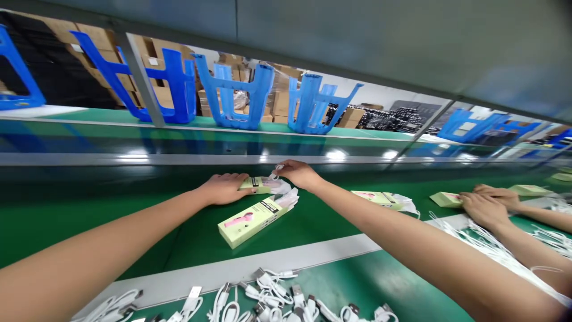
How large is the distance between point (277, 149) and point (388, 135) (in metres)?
1.256

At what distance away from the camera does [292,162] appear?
353 mm

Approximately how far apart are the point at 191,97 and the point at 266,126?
541mm

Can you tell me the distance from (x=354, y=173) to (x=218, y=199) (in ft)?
5.473

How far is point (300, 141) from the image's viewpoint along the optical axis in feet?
3.598

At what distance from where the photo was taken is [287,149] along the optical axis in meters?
1.202

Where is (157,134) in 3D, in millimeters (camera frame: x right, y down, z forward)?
(-739, -206, 830)

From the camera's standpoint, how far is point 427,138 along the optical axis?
5.114 feet

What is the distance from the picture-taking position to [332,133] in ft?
4.997

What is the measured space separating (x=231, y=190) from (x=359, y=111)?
5520 millimetres

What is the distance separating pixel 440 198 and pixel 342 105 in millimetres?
802

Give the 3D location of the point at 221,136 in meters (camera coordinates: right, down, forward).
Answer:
(-0.422, -0.229, 0.975)

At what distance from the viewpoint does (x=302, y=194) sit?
0.403 metres

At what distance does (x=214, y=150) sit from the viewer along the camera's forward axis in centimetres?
105.5

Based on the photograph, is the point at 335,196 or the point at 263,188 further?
the point at 263,188

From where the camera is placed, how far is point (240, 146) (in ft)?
3.611

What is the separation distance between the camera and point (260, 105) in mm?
822

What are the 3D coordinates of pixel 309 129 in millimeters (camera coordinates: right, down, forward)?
(209, -310, 1053)

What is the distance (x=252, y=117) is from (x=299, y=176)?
2.379 ft
